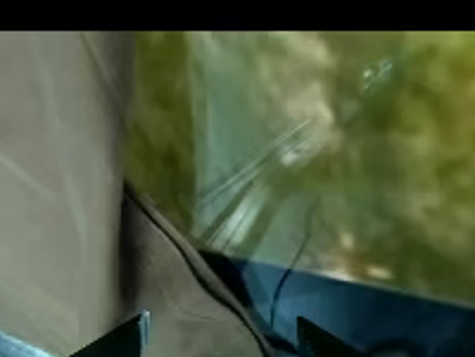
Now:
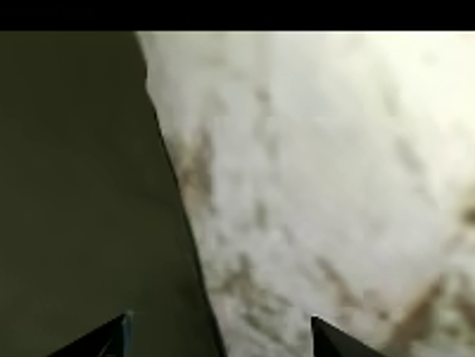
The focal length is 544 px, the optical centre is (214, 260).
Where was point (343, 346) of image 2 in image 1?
on the gripper
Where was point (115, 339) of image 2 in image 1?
on the gripper
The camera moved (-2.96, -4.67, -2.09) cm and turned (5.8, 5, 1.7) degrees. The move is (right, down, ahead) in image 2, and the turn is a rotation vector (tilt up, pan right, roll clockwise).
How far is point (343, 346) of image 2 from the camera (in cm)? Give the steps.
Match in image 1: it moves with the camera, so can't triangulate
Depth by eye ≈ 17.4 cm
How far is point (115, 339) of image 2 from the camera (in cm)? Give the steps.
Match in image 1: it moves with the camera, so can't triangulate
Depth by eye ≈ 18.7 cm
